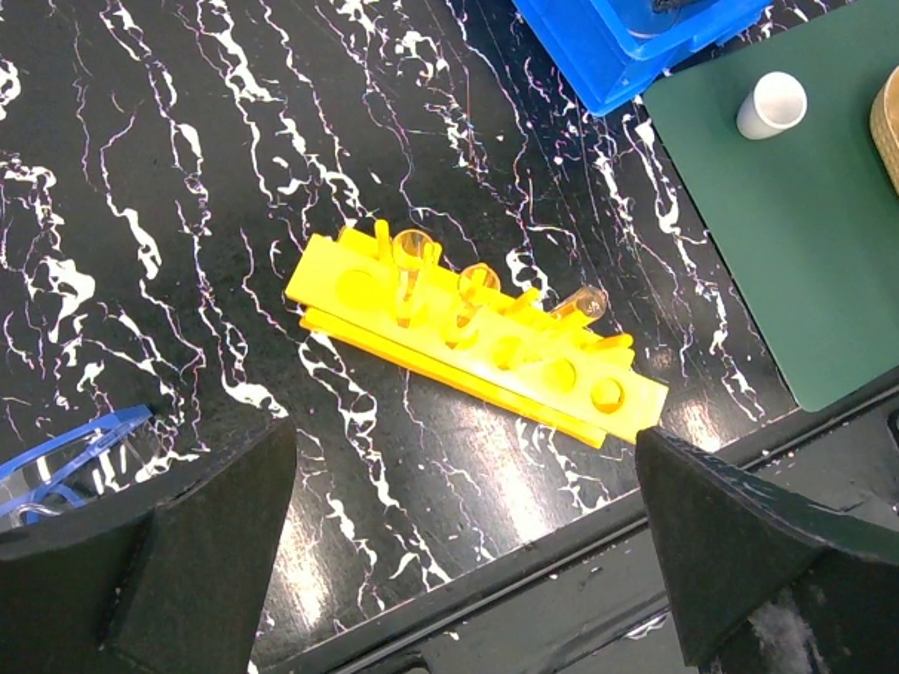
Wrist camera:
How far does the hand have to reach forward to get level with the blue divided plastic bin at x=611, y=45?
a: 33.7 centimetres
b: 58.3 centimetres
a

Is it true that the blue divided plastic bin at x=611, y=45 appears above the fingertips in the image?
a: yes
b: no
a

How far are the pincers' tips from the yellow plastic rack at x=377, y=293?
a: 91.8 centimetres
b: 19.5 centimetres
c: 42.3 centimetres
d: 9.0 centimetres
b

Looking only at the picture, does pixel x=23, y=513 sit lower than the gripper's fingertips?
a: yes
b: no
a

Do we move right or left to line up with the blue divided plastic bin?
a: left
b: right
b

